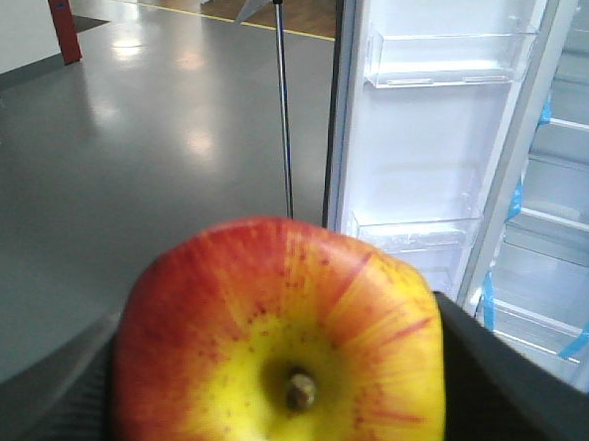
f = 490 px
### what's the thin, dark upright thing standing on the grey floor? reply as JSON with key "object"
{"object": "pole"}

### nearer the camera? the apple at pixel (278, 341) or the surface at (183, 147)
The apple at pixel (278, 341) is closer to the camera.

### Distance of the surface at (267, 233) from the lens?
Close to 9.3 cm.

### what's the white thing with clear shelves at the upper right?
an open fridge door

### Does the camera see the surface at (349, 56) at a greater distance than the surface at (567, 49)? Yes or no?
No.

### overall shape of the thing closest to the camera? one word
round

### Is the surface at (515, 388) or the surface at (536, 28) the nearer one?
The surface at (515, 388) is in front.

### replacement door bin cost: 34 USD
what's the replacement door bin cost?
The replacement door bin costs 34 USD.

